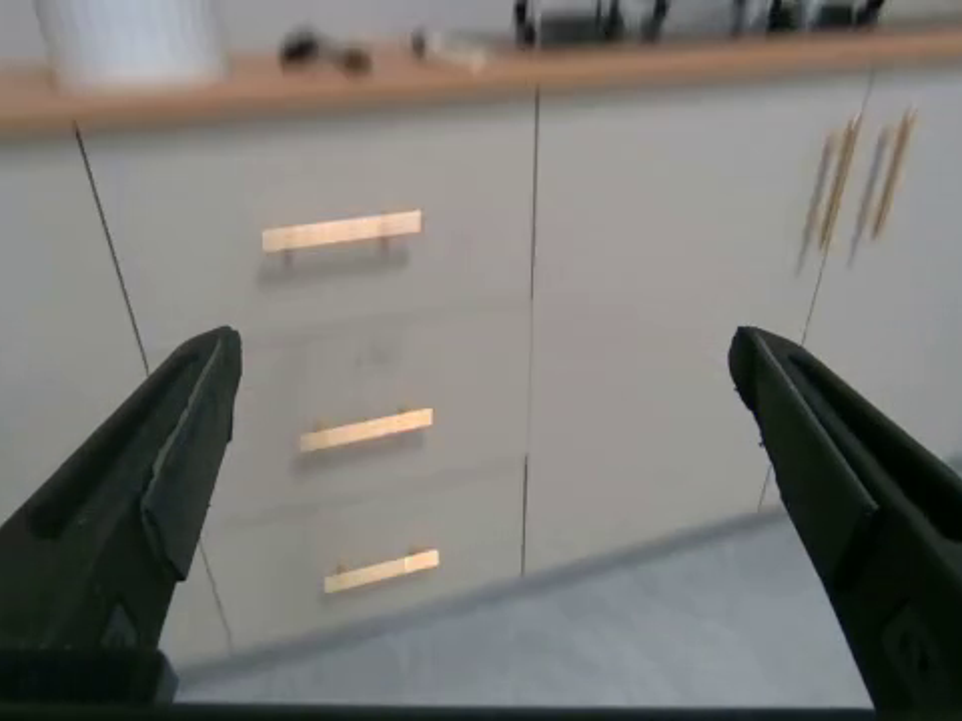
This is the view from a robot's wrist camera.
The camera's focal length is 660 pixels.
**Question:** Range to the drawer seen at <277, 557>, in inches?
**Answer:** 32.3 inches, roughly.

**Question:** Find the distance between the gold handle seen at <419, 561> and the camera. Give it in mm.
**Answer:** It's 876 millimeters away.

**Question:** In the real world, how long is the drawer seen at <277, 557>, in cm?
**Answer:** Looks like 40.2 centimeters.

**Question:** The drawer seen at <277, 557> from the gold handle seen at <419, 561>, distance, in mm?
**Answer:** It's about 185 millimeters.

